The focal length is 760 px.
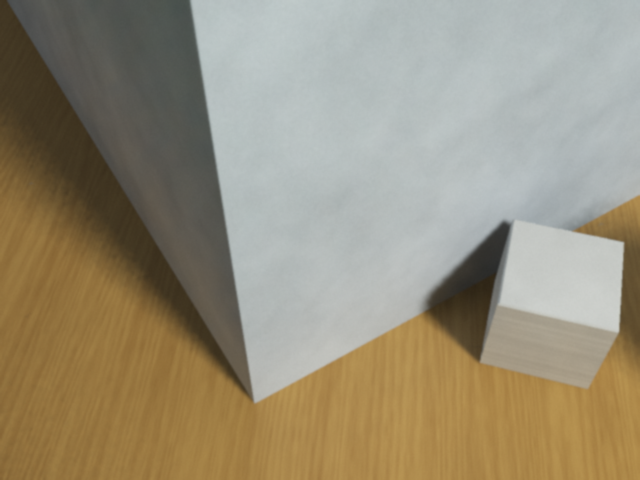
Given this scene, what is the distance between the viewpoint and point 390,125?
24.6 centimetres

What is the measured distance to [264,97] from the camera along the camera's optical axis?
0.21 m

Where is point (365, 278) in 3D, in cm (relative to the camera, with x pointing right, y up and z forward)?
(1.8, -1.5, 30.5)

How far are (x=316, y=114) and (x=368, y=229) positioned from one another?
0.227 ft

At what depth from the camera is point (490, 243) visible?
345mm

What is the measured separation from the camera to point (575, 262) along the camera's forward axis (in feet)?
1.03

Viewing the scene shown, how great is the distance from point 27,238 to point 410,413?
210 millimetres

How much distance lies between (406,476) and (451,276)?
0.09 meters

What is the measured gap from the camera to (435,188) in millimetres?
287

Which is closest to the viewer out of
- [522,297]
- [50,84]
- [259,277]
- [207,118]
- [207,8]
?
[207,8]

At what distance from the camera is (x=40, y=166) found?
418 millimetres

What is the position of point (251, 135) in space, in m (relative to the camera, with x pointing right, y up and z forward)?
(-0.019, 0.029, 0.215)

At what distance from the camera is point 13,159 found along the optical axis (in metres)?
0.42

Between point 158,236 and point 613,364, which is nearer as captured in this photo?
point 613,364

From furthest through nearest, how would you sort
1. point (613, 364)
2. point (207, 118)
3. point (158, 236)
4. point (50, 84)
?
1. point (50, 84)
2. point (158, 236)
3. point (613, 364)
4. point (207, 118)

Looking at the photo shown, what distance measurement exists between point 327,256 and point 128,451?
0.12 m

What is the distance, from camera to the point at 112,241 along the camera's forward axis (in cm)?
38.4

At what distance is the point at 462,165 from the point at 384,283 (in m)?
0.06

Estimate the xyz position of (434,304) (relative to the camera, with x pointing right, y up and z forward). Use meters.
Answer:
(0.053, -0.030, 0.357)

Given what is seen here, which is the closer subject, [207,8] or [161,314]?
[207,8]

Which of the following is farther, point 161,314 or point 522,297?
point 161,314

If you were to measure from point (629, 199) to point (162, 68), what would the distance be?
27.3cm

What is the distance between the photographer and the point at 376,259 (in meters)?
0.30
